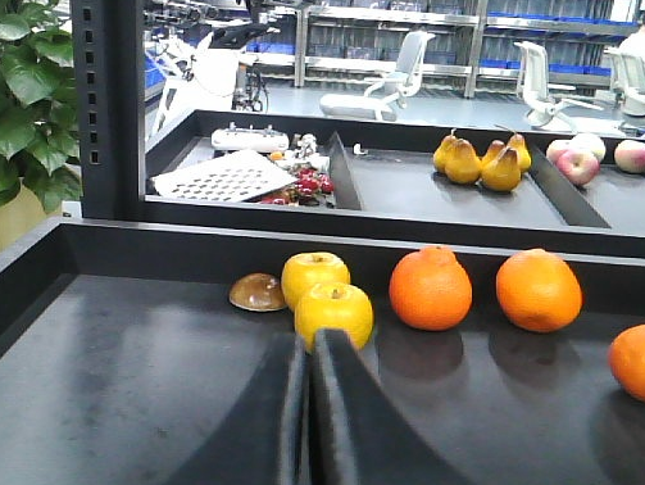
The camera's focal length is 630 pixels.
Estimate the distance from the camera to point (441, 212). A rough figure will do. It's about 116 cm away.
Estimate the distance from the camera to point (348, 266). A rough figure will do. It's about 81 cm away.
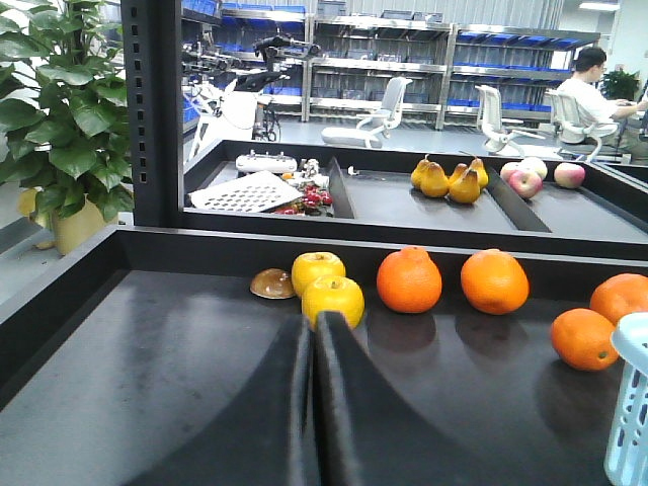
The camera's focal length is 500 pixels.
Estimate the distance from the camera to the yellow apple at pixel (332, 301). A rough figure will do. It's about 64 cm away.
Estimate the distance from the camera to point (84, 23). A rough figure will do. It's about 211 cm away.
